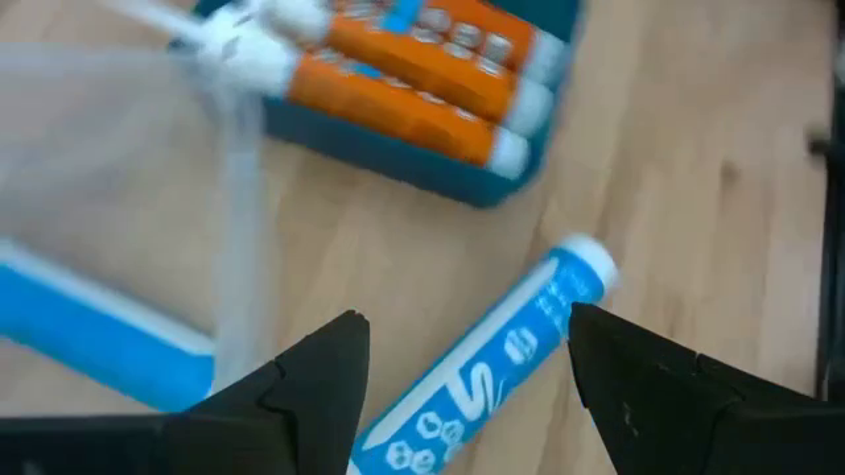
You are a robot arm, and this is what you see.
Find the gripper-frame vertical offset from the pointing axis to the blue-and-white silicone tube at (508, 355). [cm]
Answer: Move 10.3 cm down.
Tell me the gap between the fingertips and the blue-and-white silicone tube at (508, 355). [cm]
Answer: Something like 17.1 cm.
